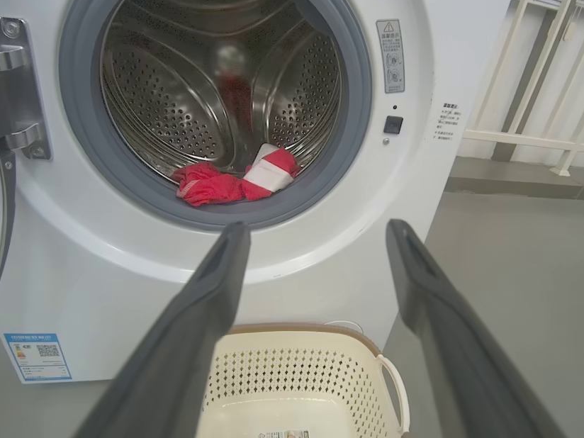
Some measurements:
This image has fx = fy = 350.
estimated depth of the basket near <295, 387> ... 59.1 centimeters.
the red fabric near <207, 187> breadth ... 8.4 centimeters.
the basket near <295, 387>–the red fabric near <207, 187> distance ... 37.8 centimeters.
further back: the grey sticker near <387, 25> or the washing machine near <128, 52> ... The washing machine.
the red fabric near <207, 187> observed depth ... 47.6 centimeters.
